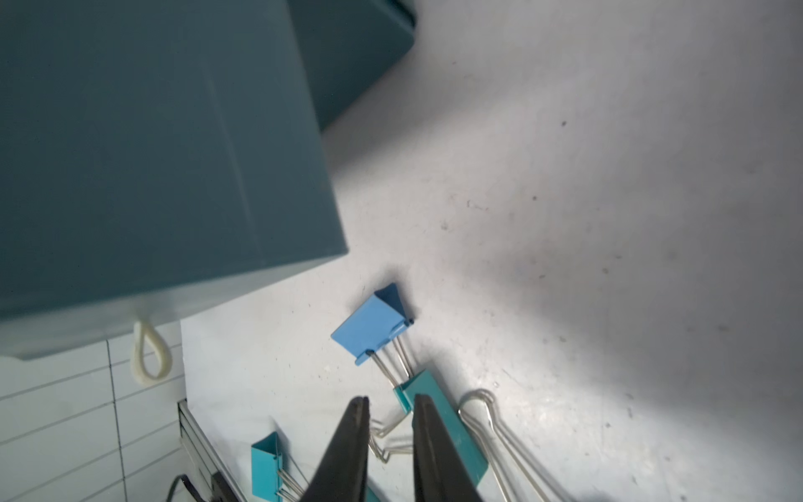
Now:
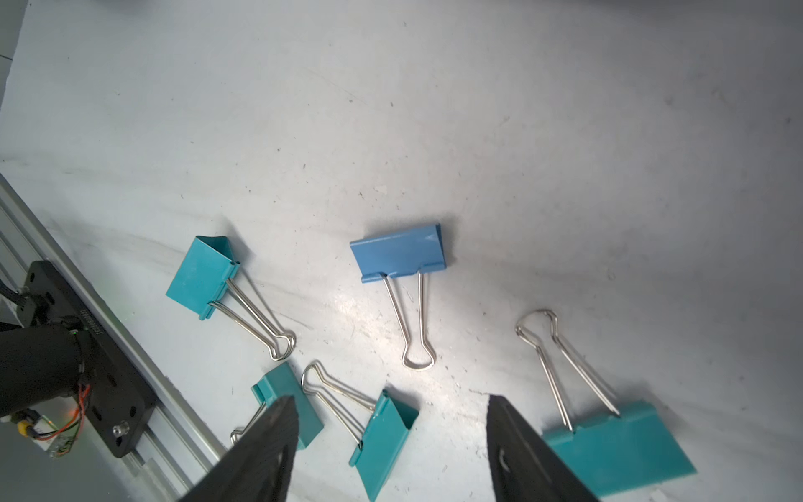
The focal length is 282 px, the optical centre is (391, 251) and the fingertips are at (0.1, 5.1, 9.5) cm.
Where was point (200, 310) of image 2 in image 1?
[273, 501]
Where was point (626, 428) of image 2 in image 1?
out of view
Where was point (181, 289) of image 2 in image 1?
[258, 488]
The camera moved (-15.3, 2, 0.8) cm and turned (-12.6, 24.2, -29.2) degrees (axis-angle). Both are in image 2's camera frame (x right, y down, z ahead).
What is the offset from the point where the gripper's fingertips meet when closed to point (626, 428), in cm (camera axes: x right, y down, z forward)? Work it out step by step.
Match in image 1: out of view, so can't triangulate
Estimated depth ≈ 12.7 cm
Right of the camera ≈ 10.7 cm
Down from the camera ≈ 7.5 cm
From the fingertips = (right, down, depth) − fingertips = (10.7, 7.5, 12.7) − (0.1, 5.1, 9.5) = (10.6, 2.4, 3.2) cm
Between the fingers? no
